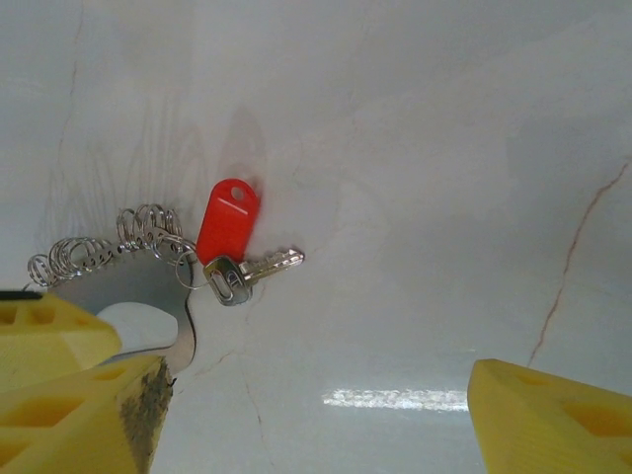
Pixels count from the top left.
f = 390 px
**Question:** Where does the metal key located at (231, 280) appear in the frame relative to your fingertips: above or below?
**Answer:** Above.

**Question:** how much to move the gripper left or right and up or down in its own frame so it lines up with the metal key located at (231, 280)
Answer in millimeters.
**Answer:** Left by 40 millimeters, down by 25 millimeters.

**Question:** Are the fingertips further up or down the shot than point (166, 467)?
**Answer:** Up.

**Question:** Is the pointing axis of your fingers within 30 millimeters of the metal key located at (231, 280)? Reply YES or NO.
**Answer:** NO.

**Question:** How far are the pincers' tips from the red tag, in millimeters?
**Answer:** 91 millimeters.

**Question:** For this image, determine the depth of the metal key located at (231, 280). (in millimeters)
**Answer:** 177 millimeters.

